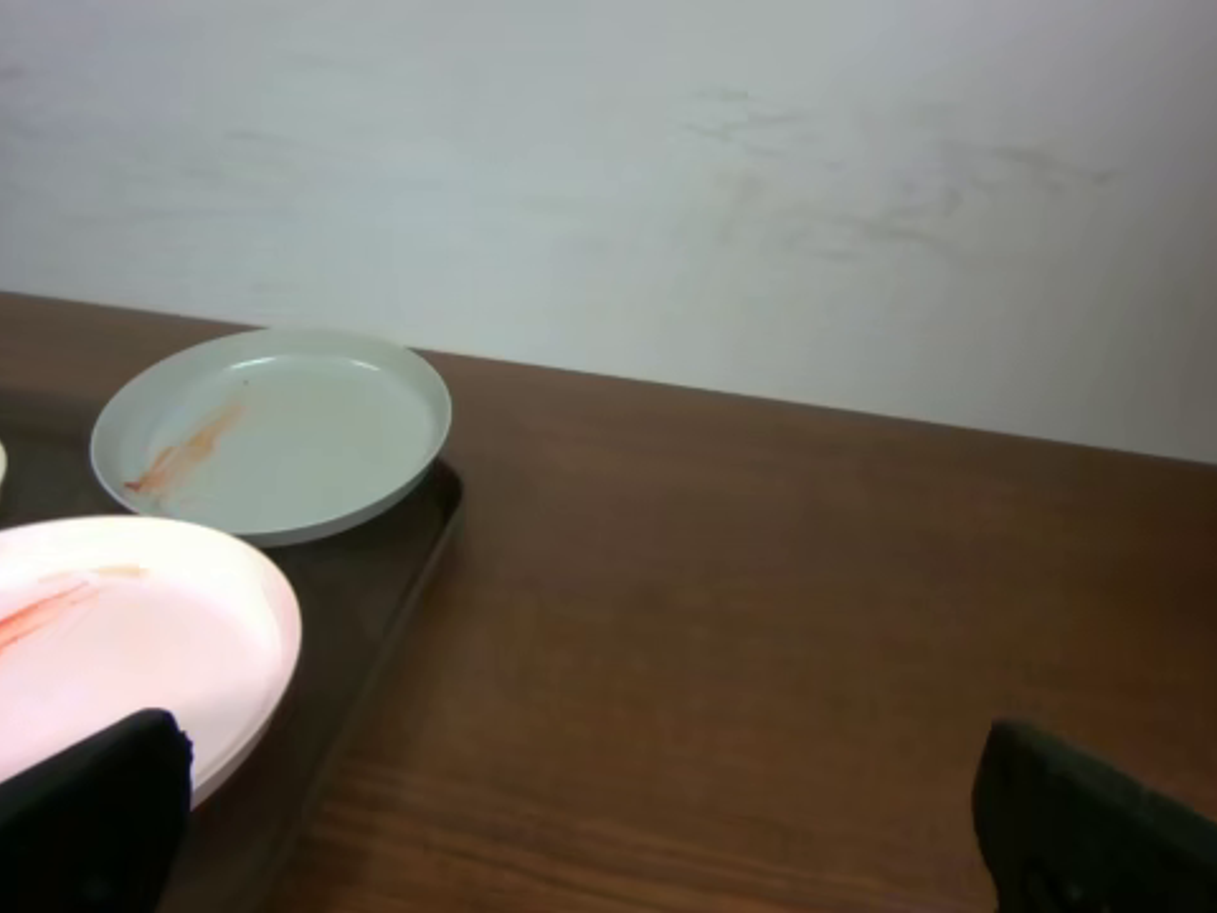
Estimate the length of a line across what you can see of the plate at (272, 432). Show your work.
Actual size: about 19.2 cm
Edge pixels: (92, 437), (444, 437)
Size in pixels = 444 - 92 = 352 px
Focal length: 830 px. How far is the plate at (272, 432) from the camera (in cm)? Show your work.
Depth = focal length * actual size / size in pixels = 830 * 19.2 / 352 = 45.3 cm
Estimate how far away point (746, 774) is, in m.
0.312
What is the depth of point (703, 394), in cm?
62.7
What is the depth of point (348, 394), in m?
0.533
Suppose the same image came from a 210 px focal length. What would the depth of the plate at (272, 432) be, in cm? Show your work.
Depth = focal length * actual size / size in pixels = 210 * 19.2 / 352 = 11.5 cm
